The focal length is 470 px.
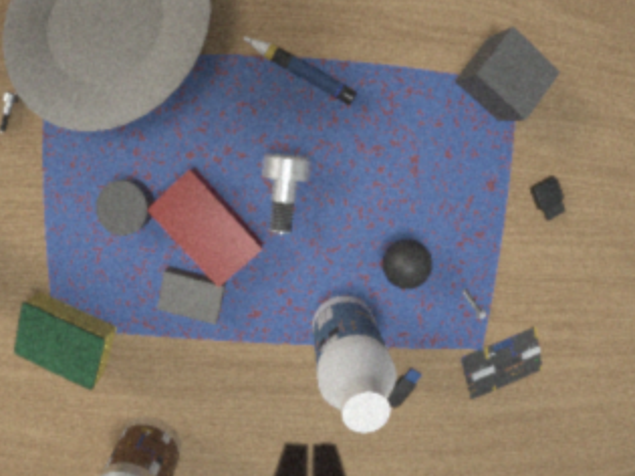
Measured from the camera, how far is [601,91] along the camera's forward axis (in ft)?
1.283

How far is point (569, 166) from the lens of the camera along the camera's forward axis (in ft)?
1.328

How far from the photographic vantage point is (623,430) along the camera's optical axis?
477 mm

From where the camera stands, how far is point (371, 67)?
14.87 inches

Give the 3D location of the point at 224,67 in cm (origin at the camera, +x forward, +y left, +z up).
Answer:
(37.1, 7.6, 14.3)

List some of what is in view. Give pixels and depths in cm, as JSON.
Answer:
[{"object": "cylinder", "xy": [123, 206], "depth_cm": 36.7}, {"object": "ball", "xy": [408, 263], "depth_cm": 37.1}, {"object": "block", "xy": [206, 226], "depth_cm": 37.1}, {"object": "bottle", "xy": [353, 362], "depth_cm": 30.6}, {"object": "marker", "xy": [305, 71], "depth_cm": 36.3}, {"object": "bolt", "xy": [285, 186], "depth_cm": 36.6}]

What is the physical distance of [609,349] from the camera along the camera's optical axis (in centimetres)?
44.9

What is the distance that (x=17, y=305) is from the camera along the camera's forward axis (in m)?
0.404

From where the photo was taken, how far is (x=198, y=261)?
37.6 cm

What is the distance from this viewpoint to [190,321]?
415 millimetres

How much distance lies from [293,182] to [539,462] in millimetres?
433

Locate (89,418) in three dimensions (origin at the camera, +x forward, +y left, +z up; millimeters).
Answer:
(434, 242, -188)
